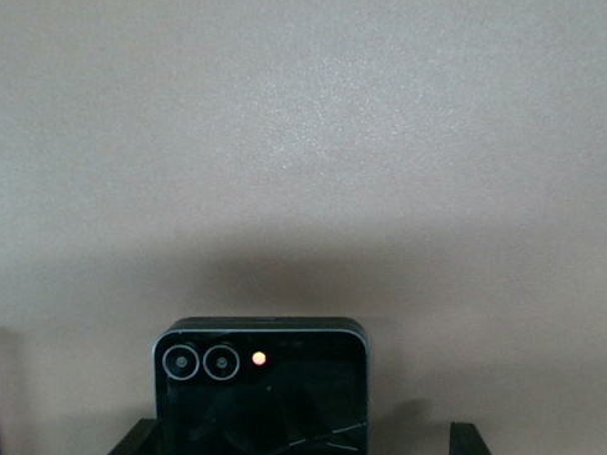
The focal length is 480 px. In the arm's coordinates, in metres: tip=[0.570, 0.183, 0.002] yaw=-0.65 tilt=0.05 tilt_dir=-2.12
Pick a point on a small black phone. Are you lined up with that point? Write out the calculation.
Small black phone: pixel (262, 397)
Spot straight below the gripper: (308, 432)
Gap right in the image: about -0.016 m
Gap up in the image: about 0.014 m
Image right, in the arm's axes = (cos(yaw), sin(yaw)) = (cos(-0.65), sin(-0.65)) = (0.796, -0.605)
Image up, in the arm's axes = (-sin(yaw), cos(yaw)) = (0.605, 0.796)
Move = gap right * image right + gap up * image up = -0.016 * (0.796, -0.605) + 0.014 * (0.605, 0.796) = (-0.004, 0.021) m
New position = tip + move = (0.570, 0.183) + (-0.004, 0.021) = (0.566, 0.204) m
Distance to move = sqrt((-0.004)^2 + 0.021^2) = 0.021 m
Lined up (within 0.02 m)? 0.021 >= 0.02, so no
